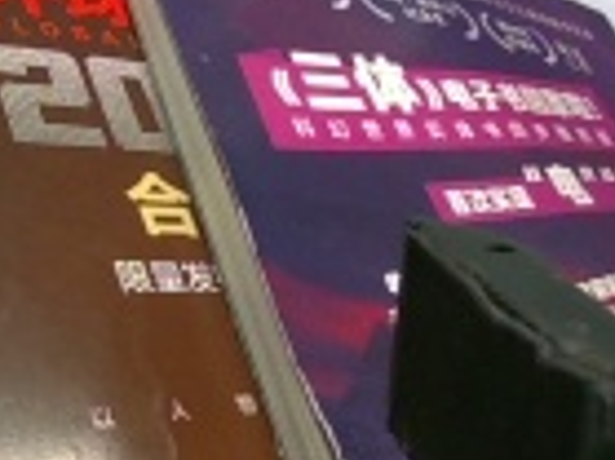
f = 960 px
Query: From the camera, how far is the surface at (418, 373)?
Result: 10.3 centimetres
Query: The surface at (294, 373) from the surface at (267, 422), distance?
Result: 0.9 centimetres
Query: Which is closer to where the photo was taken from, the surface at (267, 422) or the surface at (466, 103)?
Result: the surface at (267, 422)
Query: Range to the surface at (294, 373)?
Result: 15.0 centimetres
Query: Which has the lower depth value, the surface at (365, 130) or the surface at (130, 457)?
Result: the surface at (130, 457)
